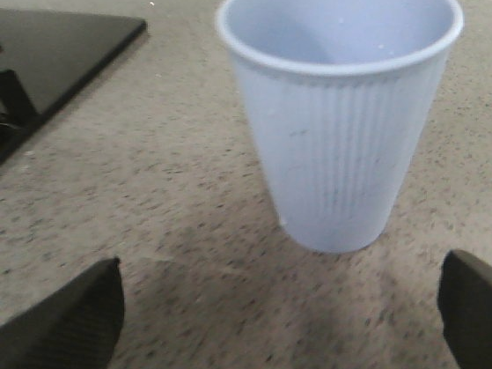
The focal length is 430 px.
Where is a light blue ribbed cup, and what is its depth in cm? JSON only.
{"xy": [339, 49], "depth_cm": 17.5}
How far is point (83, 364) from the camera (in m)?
0.093
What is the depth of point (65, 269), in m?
0.203
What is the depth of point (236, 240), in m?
0.210
